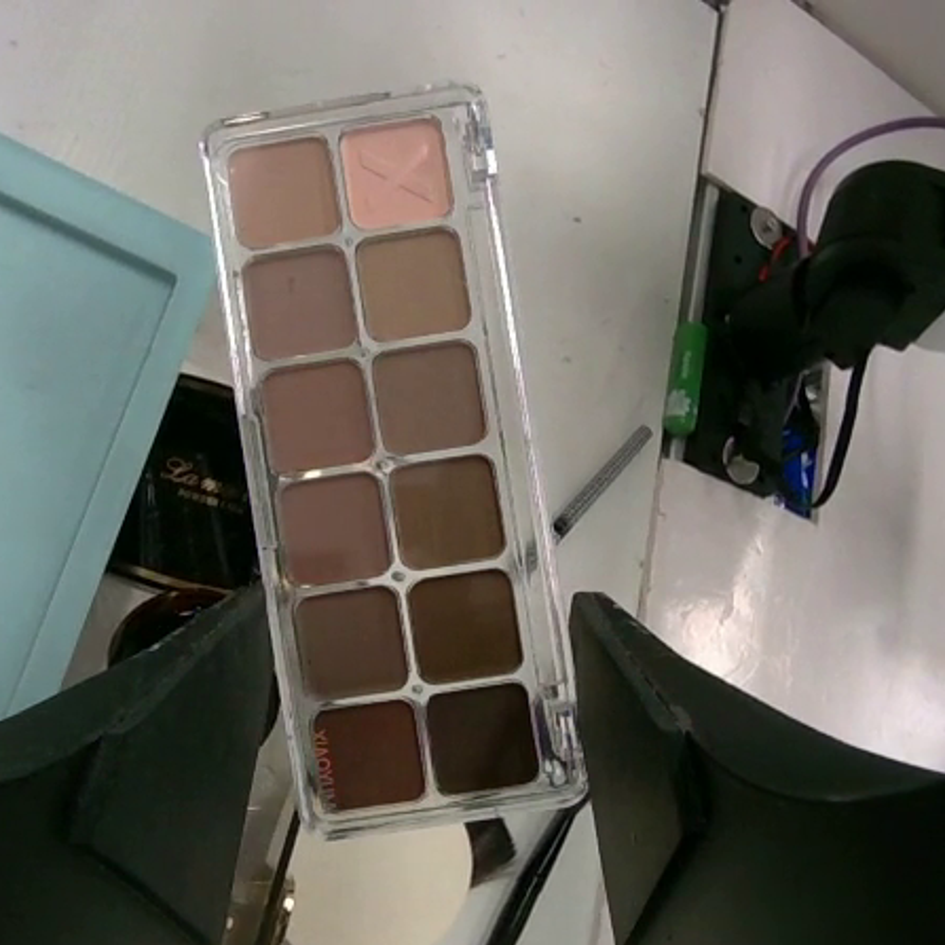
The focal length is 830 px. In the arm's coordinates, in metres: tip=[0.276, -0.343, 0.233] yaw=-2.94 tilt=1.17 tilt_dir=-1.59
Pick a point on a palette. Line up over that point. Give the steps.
Palette: at (404, 538)
Going straight down, the gripper lands at: (435, 609)
Gap right in the picture ~ -0.007 m
Gap up in the picture ~ 0.013 m
Picture right, in the arm's axes = (cos(yaw), sin(yaw)) = (cos(-2.94), sin(-2.94)) = (-0.980, -0.200)
Picture up, in the arm's axes = (-sin(yaw), cos(yaw)) = (0.200, -0.980)
Move = gap right * picture right + gap up * picture up = -0.007 * (-0.980, -0.200) + 0.013 * (0.200, -0.980) = (0.009, -0.011) m
Target = tip + move = (0.276, -0.343) + (0.009, -0.011) = (0.285, -0.354) m
Length of the move = sqrt(0.009**2 + (-0.011)**2) = 0.014 m
Lined up before moving (within 0.02 m)? 0.014 < 0.02, so yes
